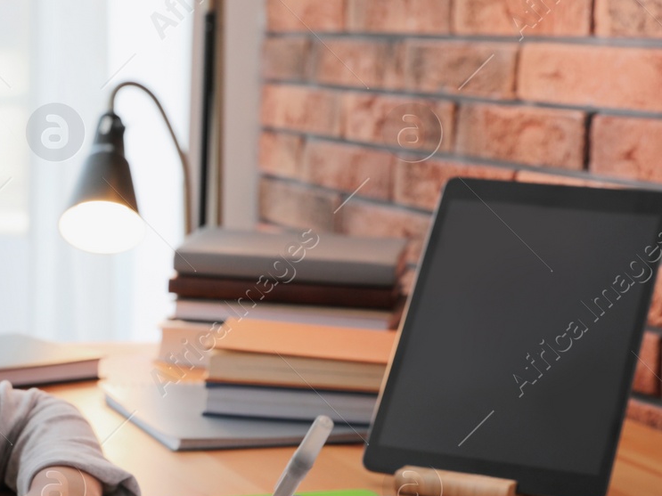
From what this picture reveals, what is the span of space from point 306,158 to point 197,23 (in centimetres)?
32

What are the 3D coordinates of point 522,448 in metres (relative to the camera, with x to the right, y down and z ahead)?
(0.17, 0.18, 1.07)

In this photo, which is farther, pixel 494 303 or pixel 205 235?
pixel 205 235

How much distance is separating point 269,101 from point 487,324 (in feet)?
3.54

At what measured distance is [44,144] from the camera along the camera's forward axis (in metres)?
1.93

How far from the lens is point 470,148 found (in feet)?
5.32

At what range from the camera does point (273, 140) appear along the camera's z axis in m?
2.12

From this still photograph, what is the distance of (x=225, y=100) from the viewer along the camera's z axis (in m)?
2.11

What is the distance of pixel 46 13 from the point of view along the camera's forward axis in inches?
76.5

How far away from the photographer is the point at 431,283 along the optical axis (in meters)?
1.18

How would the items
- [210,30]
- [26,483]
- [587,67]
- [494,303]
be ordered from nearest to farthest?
[26,483], [494,303], [587,67], [210,30]

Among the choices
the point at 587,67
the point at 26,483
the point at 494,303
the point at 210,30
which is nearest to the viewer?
the point at 26,483

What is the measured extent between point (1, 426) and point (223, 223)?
1017 millimetres

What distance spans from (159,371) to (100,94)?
72cm

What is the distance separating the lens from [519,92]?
5.03 ft

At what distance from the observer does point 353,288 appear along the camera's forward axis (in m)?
1.39

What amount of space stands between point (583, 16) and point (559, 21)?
4 cm

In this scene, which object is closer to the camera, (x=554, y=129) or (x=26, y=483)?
(x=26, y=483)

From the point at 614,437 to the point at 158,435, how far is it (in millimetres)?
451

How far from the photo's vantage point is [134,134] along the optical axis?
208 cm

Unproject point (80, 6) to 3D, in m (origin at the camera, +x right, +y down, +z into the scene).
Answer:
(-0.42, -0.40, 1.96)

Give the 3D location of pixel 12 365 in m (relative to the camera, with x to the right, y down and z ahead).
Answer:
(-0.37, 0.14, 1.34)

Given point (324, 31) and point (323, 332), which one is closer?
point (323, 332)
